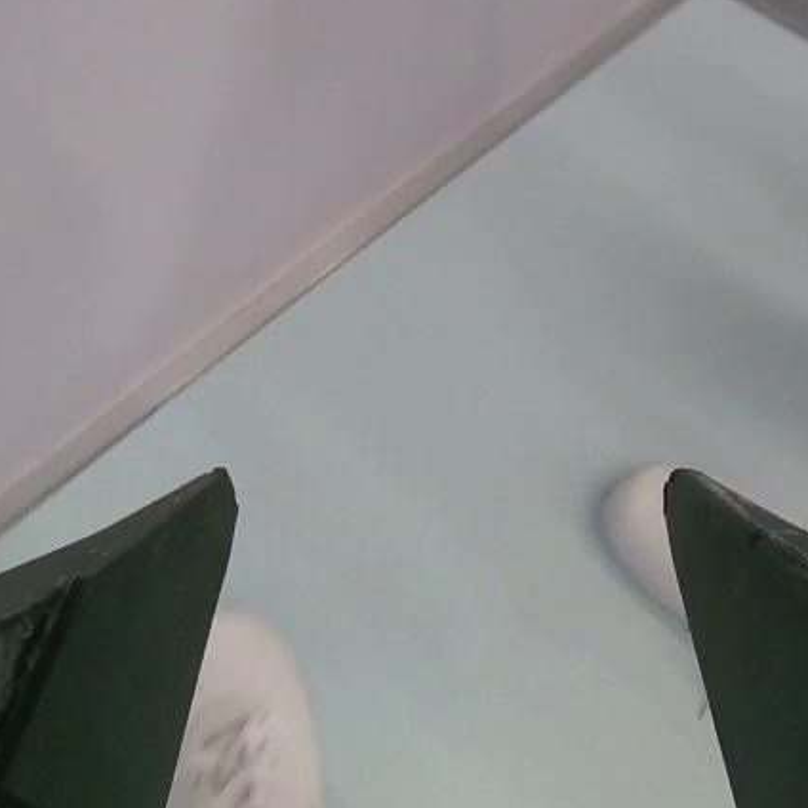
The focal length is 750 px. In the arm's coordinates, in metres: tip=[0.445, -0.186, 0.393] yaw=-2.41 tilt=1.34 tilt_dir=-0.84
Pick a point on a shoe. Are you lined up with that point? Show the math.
Shoe: at (246, 784)
Where the gripper would land, going straight down: (471, 670)
Error right in the image: about -0.120 m
Error up in the image: about -0.064 m
Image right, in the arm's axes = (cos(yaw), sin(yaw)) = (cos(-2.41), sin(-2.41)) = (-0.744, -0.668)
Image up, in the arm's axes = (-sin(yaw), cos(yaw)) = (0.668, -0.744)
Move = error right * image right + error up * image up = -0.120 * (-0.744, -0.668) + (-0.064) * (0.668, -0.744) = (0.047, 0.128) m
Target = tip + move = (0.445, -0.186) + (0.047, 0.128) = (0.492, -0.058) m
Length of the move = sqrt(0.047^2 + 0.128^2) = 0.136 m
Lined up (within 0.02 m)? 0.136 >= 0.02, so no
